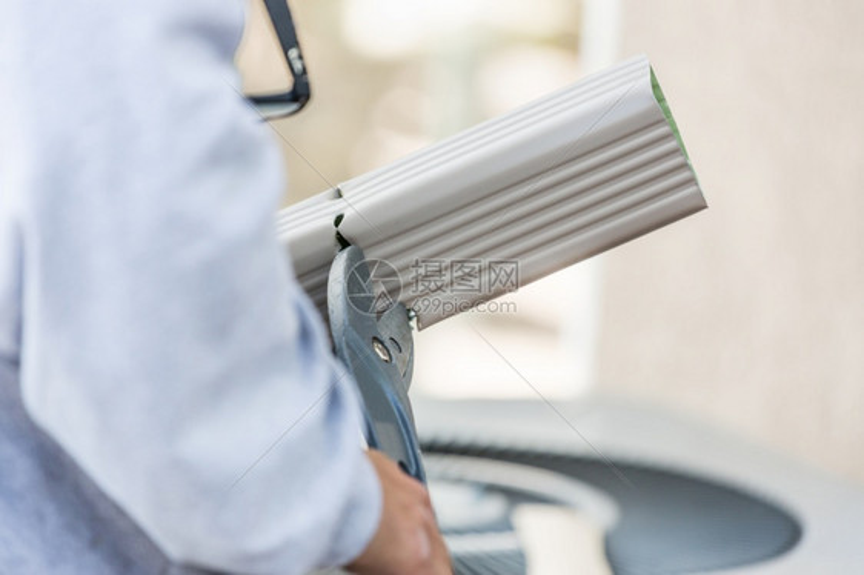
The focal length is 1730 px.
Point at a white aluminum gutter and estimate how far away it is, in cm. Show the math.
Location: (506, 196)
Opposite edges: (294, 266), (678, 140)
Size in pixels = √((678 - 294)² + (266 - 140)²) = 404 px
Physical size ≈ 23.0 cm
Distance = focal length × physical size / size in pixels = 1730 × 23.0 / 404 = 98.5 cm
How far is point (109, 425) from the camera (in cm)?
73.8
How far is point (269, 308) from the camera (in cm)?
75.7
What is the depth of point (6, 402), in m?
0.820
